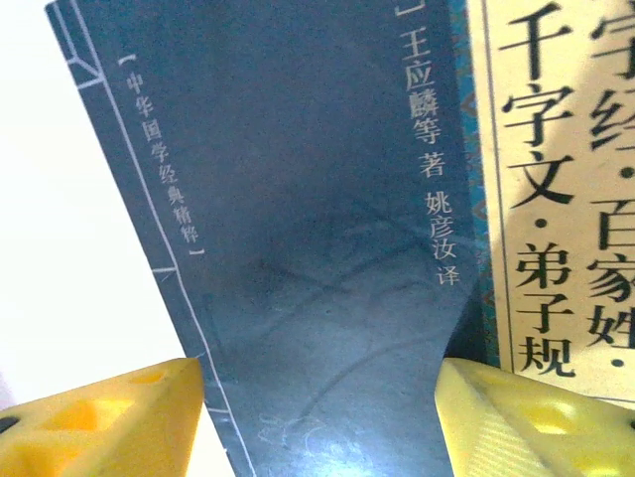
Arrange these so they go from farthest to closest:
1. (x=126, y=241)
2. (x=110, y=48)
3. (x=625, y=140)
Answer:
(x=126, y=241) → (x=110, y=48) → (x=625, y=140)

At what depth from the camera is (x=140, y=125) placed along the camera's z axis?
91mm

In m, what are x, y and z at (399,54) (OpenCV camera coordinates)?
(0.015, -0.033, 0.070)

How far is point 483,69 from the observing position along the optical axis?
67 millimetres

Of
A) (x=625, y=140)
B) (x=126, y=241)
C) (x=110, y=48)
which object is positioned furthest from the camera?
(x=126, y=241)

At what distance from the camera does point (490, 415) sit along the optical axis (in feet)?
0.22

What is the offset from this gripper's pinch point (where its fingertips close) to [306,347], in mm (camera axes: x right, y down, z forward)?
(-4, -5, 8)

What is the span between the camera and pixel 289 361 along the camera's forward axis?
4.15 inches

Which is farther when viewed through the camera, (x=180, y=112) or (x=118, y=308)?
(x=118, y=308)

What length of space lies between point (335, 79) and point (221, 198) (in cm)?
3.8

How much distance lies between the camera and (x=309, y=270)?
0.09 m

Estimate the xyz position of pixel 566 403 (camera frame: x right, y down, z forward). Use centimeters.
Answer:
(4.6, 3.0, 7.0)

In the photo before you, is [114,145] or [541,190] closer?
[541,190]

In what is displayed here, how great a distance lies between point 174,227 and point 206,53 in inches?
1.68

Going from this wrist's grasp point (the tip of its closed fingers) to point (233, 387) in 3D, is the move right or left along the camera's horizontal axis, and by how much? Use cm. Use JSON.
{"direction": "left", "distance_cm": 2.6}

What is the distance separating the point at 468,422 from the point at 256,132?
0.07m

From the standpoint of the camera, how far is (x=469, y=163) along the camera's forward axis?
0.07m

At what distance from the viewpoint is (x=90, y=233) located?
0.12 m

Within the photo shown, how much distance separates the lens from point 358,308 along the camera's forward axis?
93 millimetres

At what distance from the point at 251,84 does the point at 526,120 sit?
5.3cm

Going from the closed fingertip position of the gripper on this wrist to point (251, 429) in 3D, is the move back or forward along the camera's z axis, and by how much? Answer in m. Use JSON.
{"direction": "forward", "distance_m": 0.027}

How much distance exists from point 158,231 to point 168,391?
0.04m

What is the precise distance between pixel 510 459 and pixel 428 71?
67 mm

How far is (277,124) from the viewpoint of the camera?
8.2cm

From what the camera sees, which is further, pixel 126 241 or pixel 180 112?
pixel 126 241

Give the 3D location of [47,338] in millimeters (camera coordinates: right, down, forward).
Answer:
(-105, 39, 151)

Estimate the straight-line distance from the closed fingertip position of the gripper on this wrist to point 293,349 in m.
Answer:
0.01
